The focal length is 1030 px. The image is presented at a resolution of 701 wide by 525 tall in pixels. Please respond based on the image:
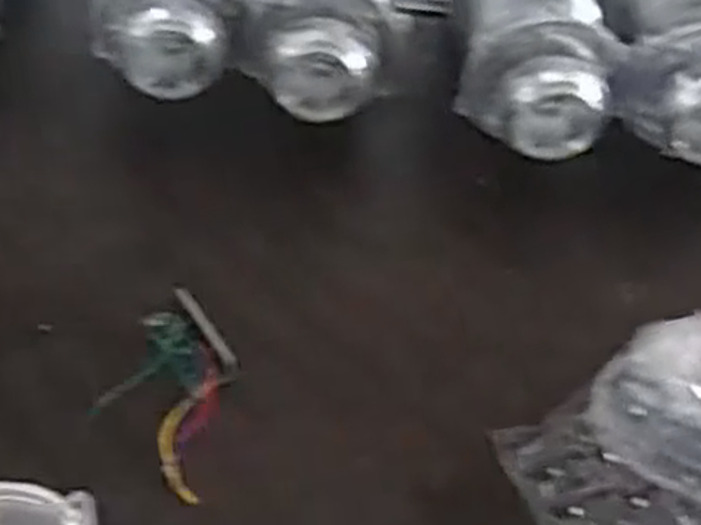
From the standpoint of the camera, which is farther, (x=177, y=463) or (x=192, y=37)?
(x=192, y=37)

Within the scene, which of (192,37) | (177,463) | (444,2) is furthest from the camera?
(444,2)

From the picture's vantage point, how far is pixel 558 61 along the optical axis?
948mm

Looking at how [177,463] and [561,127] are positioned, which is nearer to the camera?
[177,463]

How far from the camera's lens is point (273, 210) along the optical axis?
36.45 inches

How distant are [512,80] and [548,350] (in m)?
0.25

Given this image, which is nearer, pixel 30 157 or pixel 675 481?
pixel 675 481

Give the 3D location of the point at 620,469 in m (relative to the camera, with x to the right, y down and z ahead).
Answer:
(0.185, 0.143, 0.747)

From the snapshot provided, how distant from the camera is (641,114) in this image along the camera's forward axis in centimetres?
100.9

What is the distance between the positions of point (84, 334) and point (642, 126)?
0.56 m

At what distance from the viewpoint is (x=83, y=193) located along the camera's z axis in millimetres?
933

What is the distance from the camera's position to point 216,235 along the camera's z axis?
0.91 m

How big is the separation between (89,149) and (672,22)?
0.58 m

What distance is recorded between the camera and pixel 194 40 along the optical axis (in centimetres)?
90.3

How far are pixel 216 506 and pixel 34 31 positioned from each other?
0.59 metres

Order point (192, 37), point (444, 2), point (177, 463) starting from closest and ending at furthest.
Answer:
point (177, 463) → point (192, 37) → point (444, 2)

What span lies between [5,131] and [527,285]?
0.52 meters

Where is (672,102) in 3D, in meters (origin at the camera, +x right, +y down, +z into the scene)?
(0.295, -0.149, 0.987)

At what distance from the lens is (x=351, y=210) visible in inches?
36.34

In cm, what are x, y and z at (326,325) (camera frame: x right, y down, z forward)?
(-2.0, 5.1, 84.9)

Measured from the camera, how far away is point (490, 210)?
1009 mm

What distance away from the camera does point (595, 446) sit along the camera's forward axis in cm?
76.1

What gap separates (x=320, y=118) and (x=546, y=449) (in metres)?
0.36
